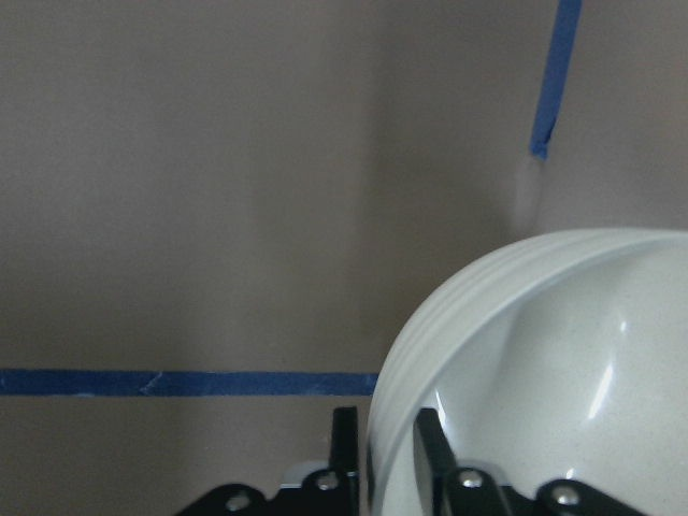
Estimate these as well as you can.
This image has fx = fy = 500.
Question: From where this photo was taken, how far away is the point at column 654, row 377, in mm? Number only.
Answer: 191

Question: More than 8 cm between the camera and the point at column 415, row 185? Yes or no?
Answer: yes

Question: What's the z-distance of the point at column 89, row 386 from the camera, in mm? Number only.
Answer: 186

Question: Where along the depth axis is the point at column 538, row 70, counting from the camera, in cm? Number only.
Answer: 18.4

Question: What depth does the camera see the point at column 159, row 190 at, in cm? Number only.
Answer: 16.9

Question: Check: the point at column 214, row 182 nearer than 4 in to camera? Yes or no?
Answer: no

